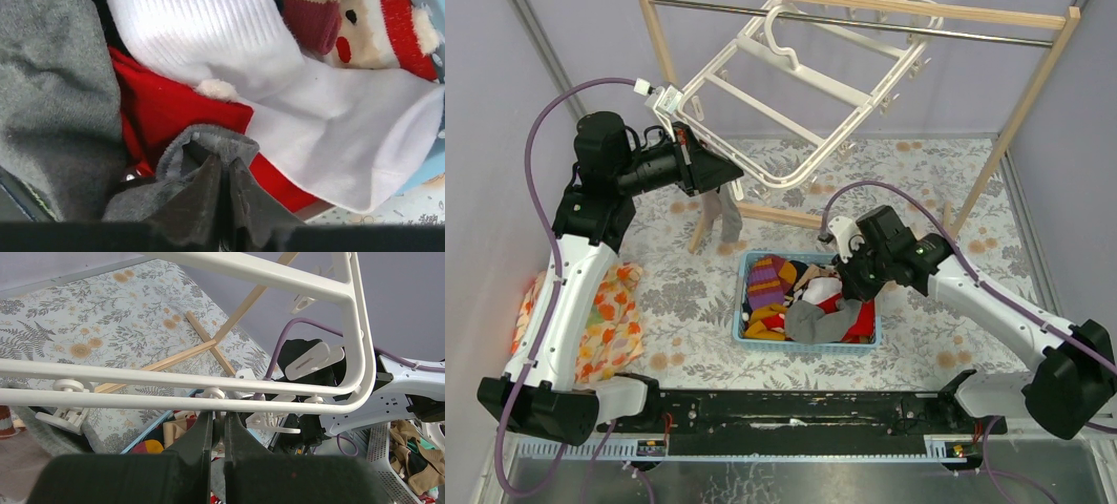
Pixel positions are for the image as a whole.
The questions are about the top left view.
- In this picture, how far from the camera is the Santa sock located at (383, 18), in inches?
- 7.0 inches or so.
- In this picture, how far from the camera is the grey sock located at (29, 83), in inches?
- 6.0 inches or so.
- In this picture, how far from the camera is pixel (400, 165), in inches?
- 6.4 inches or so.
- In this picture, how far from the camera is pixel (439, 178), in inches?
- 10.3 inches or so.
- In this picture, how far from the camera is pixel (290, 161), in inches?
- 7.8 inches or so.
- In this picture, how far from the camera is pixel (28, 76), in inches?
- 6.0 inches or so.
